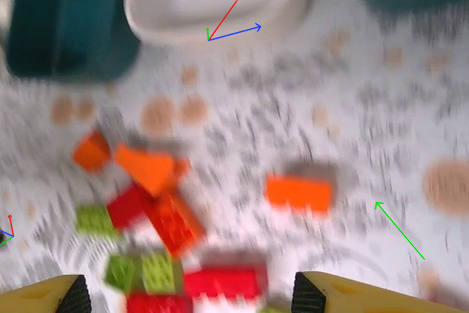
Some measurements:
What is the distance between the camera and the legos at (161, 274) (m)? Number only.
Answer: 0.328
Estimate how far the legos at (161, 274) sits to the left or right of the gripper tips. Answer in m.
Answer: left by 0.023
